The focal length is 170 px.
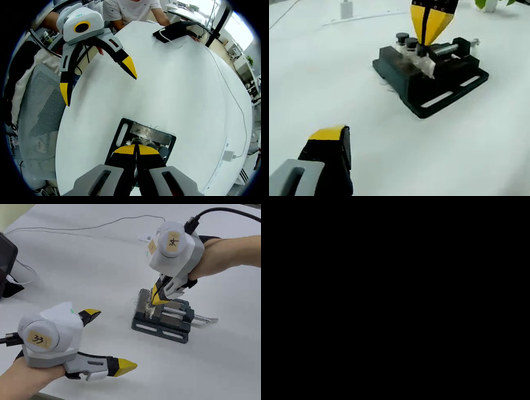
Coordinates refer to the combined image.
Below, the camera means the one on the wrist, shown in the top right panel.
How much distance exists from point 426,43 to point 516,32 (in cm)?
48.0

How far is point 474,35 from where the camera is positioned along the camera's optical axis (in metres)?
0.395

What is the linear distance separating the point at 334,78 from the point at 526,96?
30.6 centimetres

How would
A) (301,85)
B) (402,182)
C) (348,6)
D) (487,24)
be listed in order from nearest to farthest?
(402,182) → (301,85) → (348,6) → (487,24)

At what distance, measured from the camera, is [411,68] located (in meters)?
0.195

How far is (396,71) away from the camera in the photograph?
20.4cm

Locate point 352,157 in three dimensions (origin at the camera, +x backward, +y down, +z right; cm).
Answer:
(-15.7, 6.1, -4.9)

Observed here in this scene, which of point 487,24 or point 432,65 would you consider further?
point 487,24

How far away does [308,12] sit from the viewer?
0.513 metres

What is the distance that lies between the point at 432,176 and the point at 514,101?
0.553ft

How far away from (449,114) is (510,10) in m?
1.008

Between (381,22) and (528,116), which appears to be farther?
(381,22)

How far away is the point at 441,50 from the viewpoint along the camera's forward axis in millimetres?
243

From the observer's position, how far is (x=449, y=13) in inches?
5.90

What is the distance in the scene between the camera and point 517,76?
10.13 inches

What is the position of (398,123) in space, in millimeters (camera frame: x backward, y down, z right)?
(-191, 29, -2)

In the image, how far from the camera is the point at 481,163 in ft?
0.487

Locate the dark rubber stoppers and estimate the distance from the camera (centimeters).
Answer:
(403, 38), 21.6 centimeters
